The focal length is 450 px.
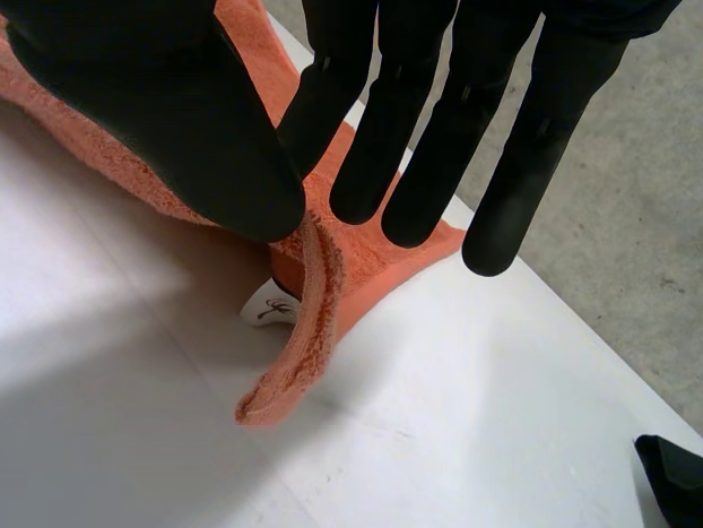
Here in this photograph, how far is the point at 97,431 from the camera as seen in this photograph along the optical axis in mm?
130

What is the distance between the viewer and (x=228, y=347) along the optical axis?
0.179m

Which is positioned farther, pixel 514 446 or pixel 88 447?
pixel 514 446

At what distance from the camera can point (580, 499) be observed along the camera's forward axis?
0.267m

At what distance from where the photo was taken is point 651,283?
55.7cm

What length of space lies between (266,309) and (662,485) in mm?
336

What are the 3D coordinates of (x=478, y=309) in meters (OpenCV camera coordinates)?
(0.106, 0.037, 0.370)

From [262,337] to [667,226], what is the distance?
0.551 m

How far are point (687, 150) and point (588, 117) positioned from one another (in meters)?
0.116

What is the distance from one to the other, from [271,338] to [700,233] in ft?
1.840

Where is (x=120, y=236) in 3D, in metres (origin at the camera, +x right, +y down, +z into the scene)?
(-0.097, -0.011, 0.185)

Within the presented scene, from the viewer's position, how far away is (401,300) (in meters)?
0.296

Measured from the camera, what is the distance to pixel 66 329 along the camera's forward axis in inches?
5.71

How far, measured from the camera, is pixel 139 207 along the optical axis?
20.3 centimetres

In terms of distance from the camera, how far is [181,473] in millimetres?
134

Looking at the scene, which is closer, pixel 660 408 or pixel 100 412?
pixel 100 412

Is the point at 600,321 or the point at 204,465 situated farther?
the point at 600,321

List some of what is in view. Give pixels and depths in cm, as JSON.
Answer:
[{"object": "small white tag", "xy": [268, 306], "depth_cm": 19.1}]
